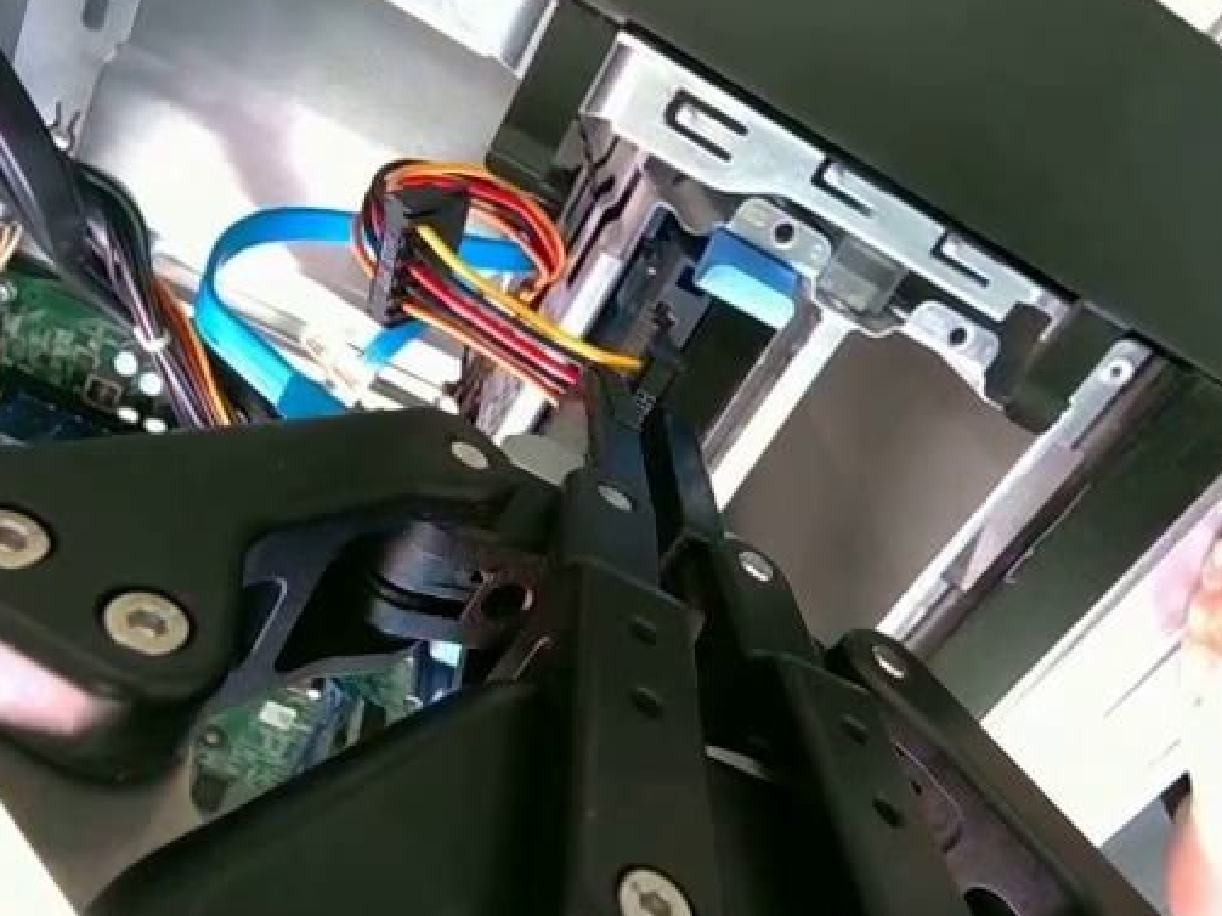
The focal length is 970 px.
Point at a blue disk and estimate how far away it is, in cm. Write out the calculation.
Pixel: (754, 258)
Opposite edges: (703, 252), (793, 306)
Apparent span = sqrt((793 - 703)^2 + (306 - 252)^2) = 105 px
True span: about 1.7 cm
Depth = focal length * true span / apparent span = 970 * 1.7 / 105 = 15.7 cm
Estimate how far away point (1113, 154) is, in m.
0.13
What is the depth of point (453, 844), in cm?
7.3
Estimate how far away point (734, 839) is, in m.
0.09
